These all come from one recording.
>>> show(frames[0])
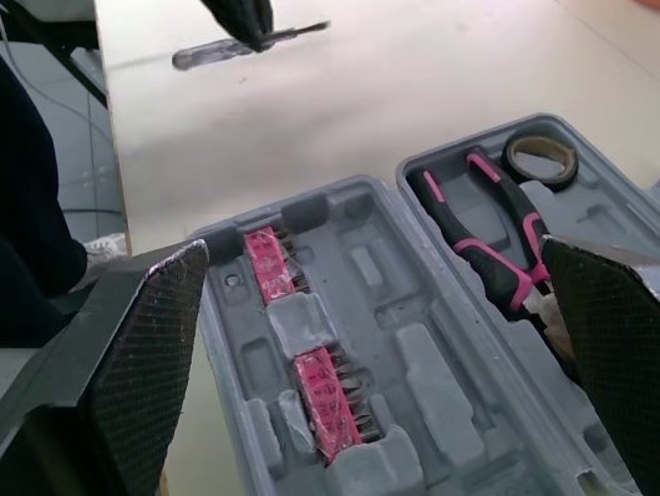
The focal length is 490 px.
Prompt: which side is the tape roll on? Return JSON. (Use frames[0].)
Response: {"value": "right"}

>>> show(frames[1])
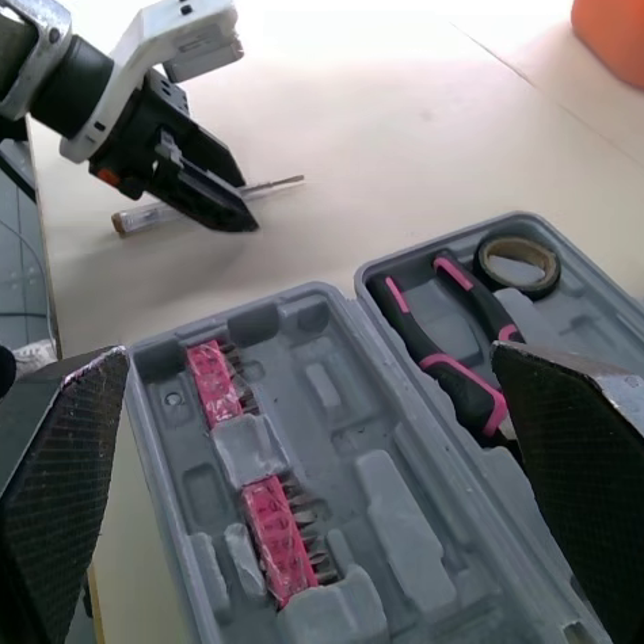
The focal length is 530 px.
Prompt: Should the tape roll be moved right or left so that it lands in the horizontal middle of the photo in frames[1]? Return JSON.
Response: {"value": "left"}

